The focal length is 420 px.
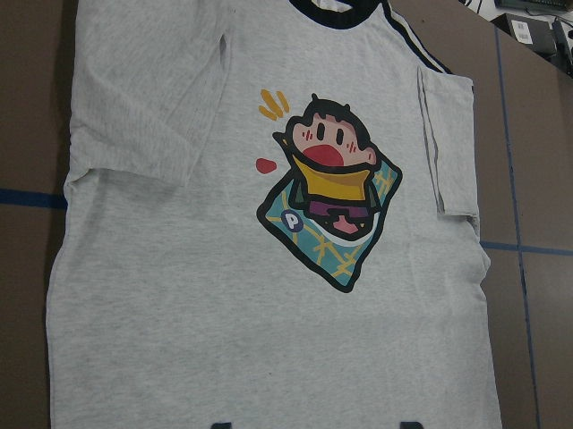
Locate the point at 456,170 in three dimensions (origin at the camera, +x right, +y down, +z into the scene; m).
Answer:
(0.235, -0.065, 0.579)

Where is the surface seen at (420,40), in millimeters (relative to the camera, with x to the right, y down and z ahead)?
(189, -251, 590)

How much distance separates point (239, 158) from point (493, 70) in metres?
0.552

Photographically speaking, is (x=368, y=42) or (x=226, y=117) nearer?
(x=226, y=117)

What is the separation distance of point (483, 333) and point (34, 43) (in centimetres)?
59.5

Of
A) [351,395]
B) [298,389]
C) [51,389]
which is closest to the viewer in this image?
[51,389]

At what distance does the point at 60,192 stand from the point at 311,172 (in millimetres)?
233

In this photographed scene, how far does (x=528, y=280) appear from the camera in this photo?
667mm

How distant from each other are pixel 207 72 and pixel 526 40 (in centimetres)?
83.1

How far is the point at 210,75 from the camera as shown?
37.8 cm

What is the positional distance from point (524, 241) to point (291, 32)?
50.7 centimetres

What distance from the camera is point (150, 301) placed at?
317 mm

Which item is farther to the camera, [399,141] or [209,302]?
[399,141]

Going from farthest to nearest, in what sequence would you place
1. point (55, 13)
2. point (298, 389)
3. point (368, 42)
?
point (368, 42)
point (298, 389)
point (55, 13)

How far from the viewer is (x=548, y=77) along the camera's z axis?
849 millimetres

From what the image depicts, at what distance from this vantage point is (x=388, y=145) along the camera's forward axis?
51.2cm

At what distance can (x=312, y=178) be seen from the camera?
1.419 feet

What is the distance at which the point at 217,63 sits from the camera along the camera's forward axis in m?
0.385

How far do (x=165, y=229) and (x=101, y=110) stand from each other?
0.101 meters

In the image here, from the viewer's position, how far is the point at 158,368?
312 millimetres

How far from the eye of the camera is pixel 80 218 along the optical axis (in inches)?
11.63

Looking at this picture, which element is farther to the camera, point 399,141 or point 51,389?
point 399,141

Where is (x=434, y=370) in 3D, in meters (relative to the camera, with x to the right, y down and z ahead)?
(0.176, 0.183, 0.496)
